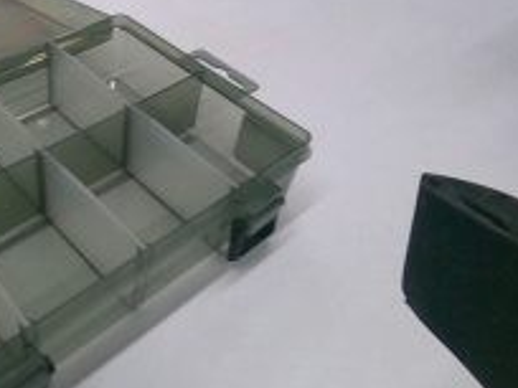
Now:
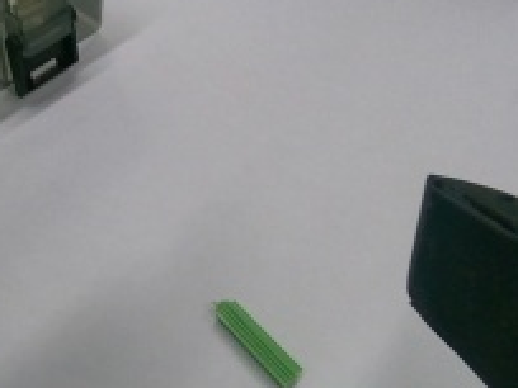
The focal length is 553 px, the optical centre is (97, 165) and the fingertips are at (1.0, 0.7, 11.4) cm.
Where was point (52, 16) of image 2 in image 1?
[269, 204]
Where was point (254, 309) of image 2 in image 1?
out of view
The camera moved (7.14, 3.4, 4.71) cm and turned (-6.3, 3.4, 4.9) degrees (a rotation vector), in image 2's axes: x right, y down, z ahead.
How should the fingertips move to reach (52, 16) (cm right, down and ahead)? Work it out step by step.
In image 1: (269, 204)
Lens distortion: small
Without the rotation = (269, 204) rotated by (6.3, -3.4, -4.9) degrees = (234, 130)
Disparity in x = 234 - 52 = 182 px
Pixels from centre = 234 - 97 = 137 px
Depth = (focal length * move right - pixels from centre * move ahead) / disparity = (553 * 7.14 - 137 * 4.71) / 182 = (3948.42 - 645.27) / 182 = 3303.15 / 182 = 18.1 cm
Right of the camera = (x - centre x) * depth / focal length = (52 - 97) * 18.1 / 553 = -1.5 cm
Down from the camera = (y - centre y) * depth / focal length = (16 - 165) * 18.1 / 553 = -4.9 cm
From the fingertips = (right, down, depth) - fingertips = (-1.5, -4.9, 18.1) - (1.0, 0.7, 11.4) = (-2.5, -5.6, 6.7) cm
Between the fingers? no
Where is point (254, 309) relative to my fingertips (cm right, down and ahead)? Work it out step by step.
In image 1: out of view, so can't triangulate
Estimated depth ~ 15.0 cm
Right of the camera = (x - centre x) * depth / focal length = (254 - 97) * 15.0 / 553 = 4.3 cm
Down from the camera = (y - centre y) * depth / focal length = (309 - 165) * 15.0 / 553 = 3.9 cm
From the fingertips = (right, down, depth) - fingertips = (4.3, 3.9, 15.0) - (1.0, 0.7, 11.4) = (3.3, 3.2, 3.6) cm
Between the fingers? no
